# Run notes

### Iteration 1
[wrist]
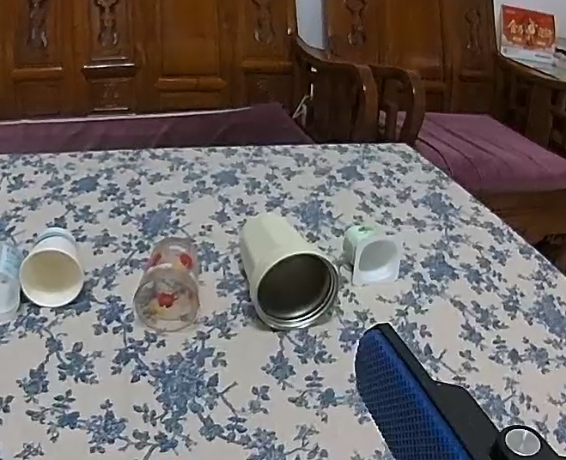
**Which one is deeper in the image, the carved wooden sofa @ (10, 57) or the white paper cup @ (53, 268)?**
the carved wooden sofa


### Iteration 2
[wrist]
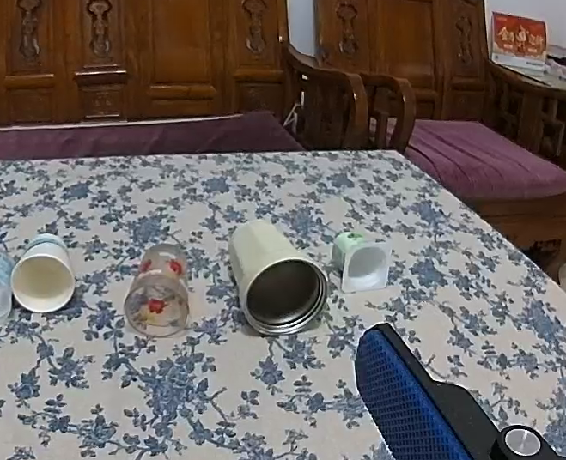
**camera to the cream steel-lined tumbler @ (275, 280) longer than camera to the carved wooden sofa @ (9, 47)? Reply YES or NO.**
NO

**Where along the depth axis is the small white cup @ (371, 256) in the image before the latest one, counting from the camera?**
~0.64 m

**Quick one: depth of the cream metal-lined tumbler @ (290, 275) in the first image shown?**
~0.57 m

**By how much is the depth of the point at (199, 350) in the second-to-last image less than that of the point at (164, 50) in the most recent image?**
1.01 m

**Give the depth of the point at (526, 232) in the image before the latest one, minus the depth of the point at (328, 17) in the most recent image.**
-0.27 m

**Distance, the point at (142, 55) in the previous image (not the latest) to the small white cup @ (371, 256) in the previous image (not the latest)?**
~1.16 m

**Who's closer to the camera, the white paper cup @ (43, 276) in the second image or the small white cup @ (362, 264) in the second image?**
the white paper cup

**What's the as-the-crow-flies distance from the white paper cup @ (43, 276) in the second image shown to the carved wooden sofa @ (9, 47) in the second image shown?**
~1.19 m

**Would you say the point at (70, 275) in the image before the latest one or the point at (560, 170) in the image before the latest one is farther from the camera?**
the point at (560, 170) in the image before the latest one

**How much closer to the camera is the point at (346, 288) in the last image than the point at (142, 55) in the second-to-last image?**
0.86 m

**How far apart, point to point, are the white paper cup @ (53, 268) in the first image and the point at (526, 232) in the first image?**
~1.28 m

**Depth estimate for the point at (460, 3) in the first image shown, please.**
~1.74 m

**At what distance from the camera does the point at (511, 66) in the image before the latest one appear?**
~1.73 m

